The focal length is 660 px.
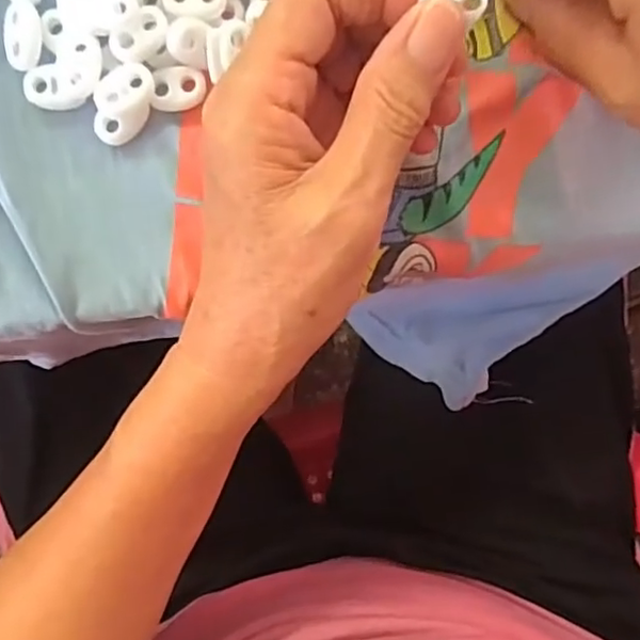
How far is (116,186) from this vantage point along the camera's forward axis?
0.836 ft

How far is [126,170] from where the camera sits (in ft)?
0.836

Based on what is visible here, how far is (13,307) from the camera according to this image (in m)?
0.251

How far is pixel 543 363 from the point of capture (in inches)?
15.40

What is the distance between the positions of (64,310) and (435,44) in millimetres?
160

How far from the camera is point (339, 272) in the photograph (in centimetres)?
20.3

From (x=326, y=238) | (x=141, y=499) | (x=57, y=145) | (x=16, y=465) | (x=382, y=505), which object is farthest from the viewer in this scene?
(x=382, y=505)

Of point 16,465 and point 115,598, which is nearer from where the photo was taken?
point 115,598

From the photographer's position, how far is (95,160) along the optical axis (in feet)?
0.832

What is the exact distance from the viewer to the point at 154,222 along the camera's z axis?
0.257m

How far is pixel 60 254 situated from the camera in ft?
0.819

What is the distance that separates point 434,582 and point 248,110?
11.26 inches

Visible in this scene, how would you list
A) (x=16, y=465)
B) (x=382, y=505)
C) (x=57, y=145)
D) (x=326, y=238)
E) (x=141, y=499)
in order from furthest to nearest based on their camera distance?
(x=382, y=505) → (x=16, y=465) → (x=57, y=145) → (x=141, y=499) → (x=326, y=238)

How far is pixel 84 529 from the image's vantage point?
9.14 inches

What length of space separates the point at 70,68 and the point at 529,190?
18.0 cm

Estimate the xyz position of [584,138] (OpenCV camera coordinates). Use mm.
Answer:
(100, -68, 273)

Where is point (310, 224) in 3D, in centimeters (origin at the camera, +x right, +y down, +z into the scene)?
(-0.3, -2.7, 19.4)

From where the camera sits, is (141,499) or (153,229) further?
(153,229)

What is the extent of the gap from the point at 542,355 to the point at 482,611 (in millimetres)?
147

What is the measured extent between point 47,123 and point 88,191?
2.9 centimetres

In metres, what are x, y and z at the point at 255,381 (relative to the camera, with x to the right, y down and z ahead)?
(-0.022, 0.021, 0.219)

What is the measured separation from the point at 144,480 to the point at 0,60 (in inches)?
6.45

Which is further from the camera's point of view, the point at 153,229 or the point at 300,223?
the point at 153,229
